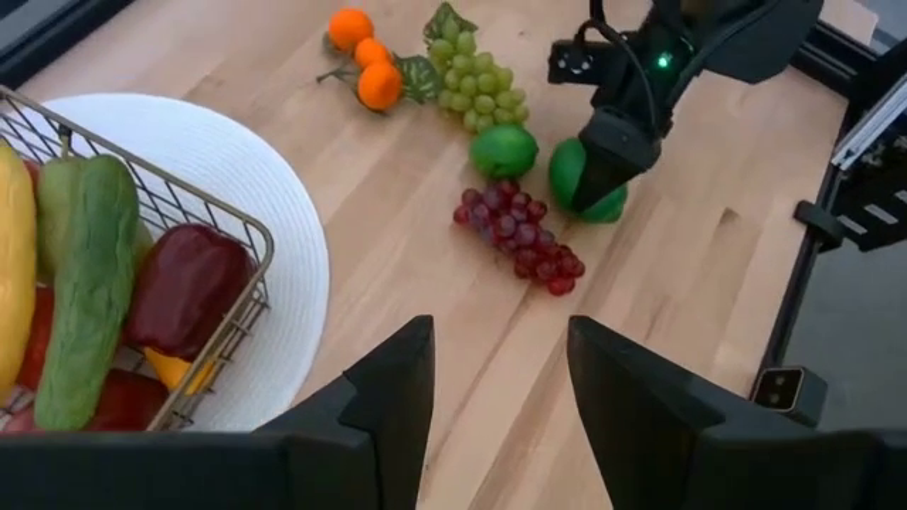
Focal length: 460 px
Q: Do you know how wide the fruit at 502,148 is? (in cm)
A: 6.2 cm
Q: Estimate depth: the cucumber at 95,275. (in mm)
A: 257 mm
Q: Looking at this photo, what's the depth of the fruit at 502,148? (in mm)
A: 425 mm
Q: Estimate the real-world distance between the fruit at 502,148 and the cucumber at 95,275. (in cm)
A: 31.9 cm
